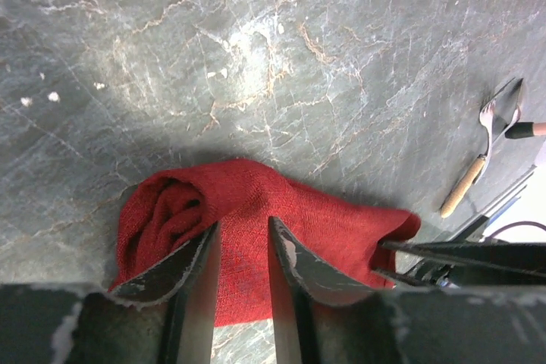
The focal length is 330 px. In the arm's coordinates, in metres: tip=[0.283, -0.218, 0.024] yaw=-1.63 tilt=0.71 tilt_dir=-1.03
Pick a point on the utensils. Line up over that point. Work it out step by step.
Utensils: at (496, 118)
Spot straight below the gripper: (237, 220)
Error right in the image ≈ 0.349 m
Error up in the image ≈ -0.022 m (as if seen from straight overhead; perspective puts the point's pixel above the landing spot)
Image right, in the arm's axes = (cos(yaw), sin(yaw)) = (cos(-1.63), sin(-1.63)) = (-0.059, -0.998)
Image up, in the arm's axes = (-sin(yaw), cos(yaw)) = (0.998, -0.059)
Move = error right * image right + error up * image up = 0.349 * (-0.059, -0.998) + (-0.022) * (0.998, -0.059) = (-0.043, -0.347) m
Target = tip + move = (0.283, -0.218) + (-0.043, -0.347) = (0.240, -0.565) m
Length of the move = sqrt((-0.043)^2 + (-0.347)^2) = 0.350 m
Lined up already (within 0.02 m)? 0.350 >= 0.02, so no
